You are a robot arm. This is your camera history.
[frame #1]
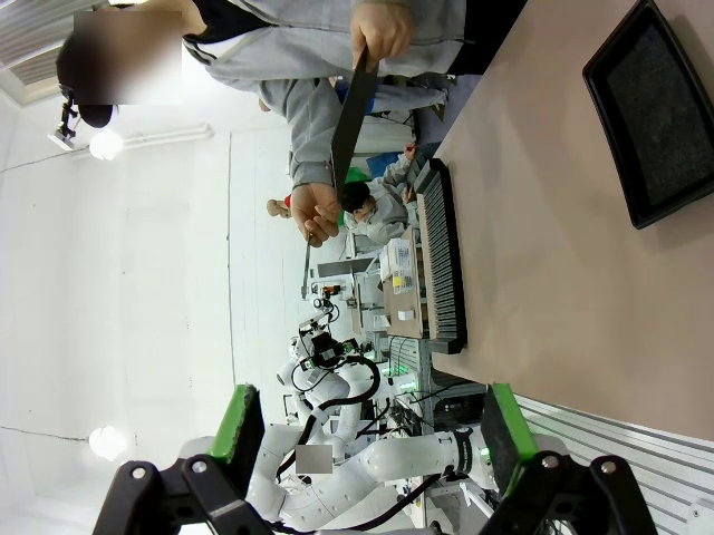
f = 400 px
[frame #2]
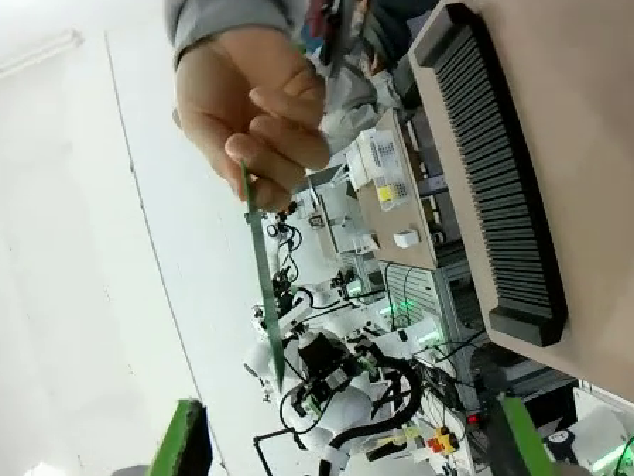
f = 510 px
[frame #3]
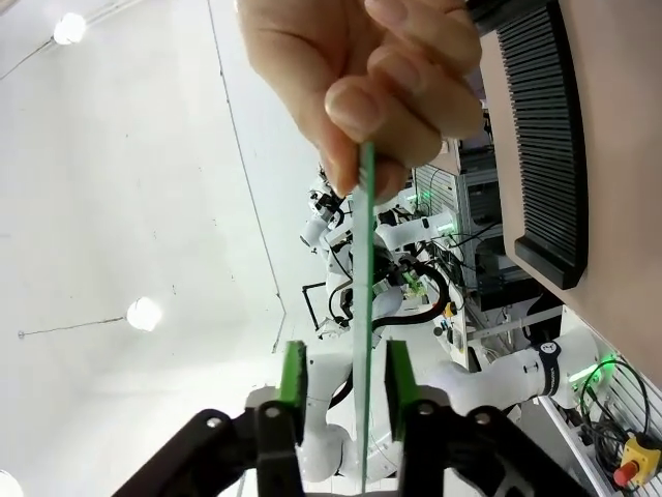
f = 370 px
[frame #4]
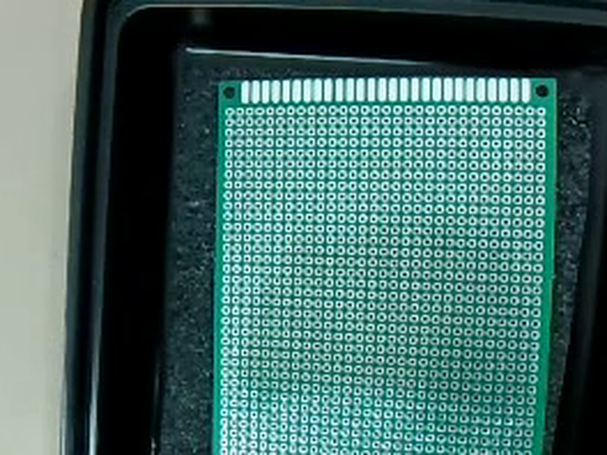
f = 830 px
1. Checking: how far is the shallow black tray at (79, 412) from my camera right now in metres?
The camera is 0.192 metres from the shallow black tray at (79, 412).
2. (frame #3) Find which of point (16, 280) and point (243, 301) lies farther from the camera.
Point (243, 301), I'd say.
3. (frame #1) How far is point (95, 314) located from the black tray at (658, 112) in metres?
Straight line: 6.184 metres.
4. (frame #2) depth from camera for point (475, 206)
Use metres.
Its depth is about 0.799 metres.
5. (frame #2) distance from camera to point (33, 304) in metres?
That's 4.802 metres.
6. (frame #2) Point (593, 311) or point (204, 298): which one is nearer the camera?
Closer: point (593, 311)
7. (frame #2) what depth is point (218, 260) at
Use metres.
Depth: 5.115 metres.
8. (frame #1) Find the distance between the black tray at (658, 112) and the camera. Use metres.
Around 0.277 metres.
